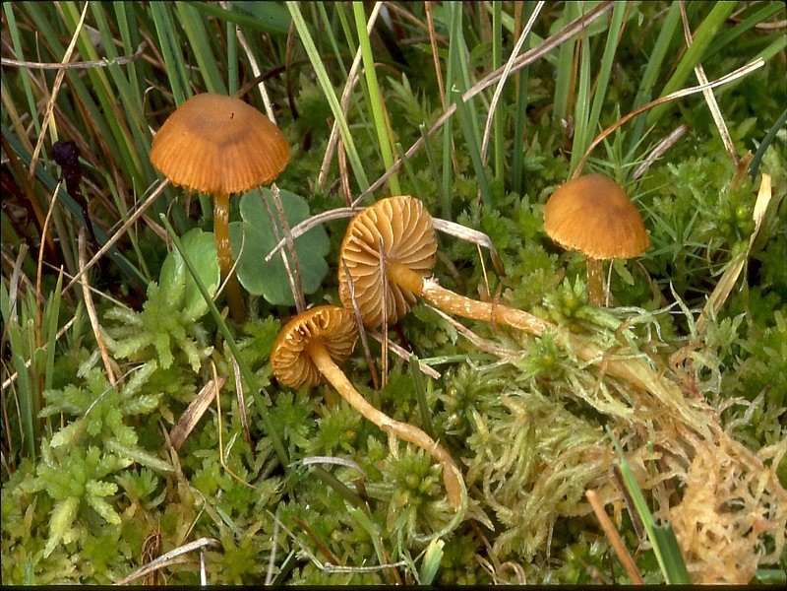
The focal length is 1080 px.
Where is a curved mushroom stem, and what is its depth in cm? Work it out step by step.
Pixel: (537, 327)
Opposite edges: (387, 268), (705, 427)
Size in pixels = √((705 - 387)² + (427 - 268)²) = 356 px
Real size ≈ 5.9 cm
Distance from the camera = focal length · real size / size in pixels = 1080 · 5.9 / 356 = 17.9 cm
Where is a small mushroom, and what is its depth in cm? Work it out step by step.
Pixel: (219, 162)
Opposite edges: (210, 93), (241, 317)
Size in pixels = √((241 - 210)² + (317 - 93)²) = 226 px
Real size ≈ 3.5 cm
Distance from the camera = focal length · real size / size in pixels = 1080 · 3.5 / 226 = 16.7 cm
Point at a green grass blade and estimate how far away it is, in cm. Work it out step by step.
Pixel: (232, 348)
Opposite edges: (165, 216), (287, 464)
Size in pixels = √((287 - 165)² + (464 - 216)²) = 276 px
Real size ≈ 4.3 cm
Distance from the camera = focal length · real size / size in pixels = 1080 · 4.3 / 276 = 16.8 cm
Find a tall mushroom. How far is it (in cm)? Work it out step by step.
Pixel: (409, 273)
Opposite edges: (344, 237), (696, 415)
Size in pixels = √((696 - 344)² + (415 - 237)²) = 394 px
Real size ≈ 6.7 cm
Distance from the camera = focal length · real size / size in pixels = 1080 · 6.7 / 394 = 18.4 cm
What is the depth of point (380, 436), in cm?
18.1
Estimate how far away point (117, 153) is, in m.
0.198
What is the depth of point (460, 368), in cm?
18.2
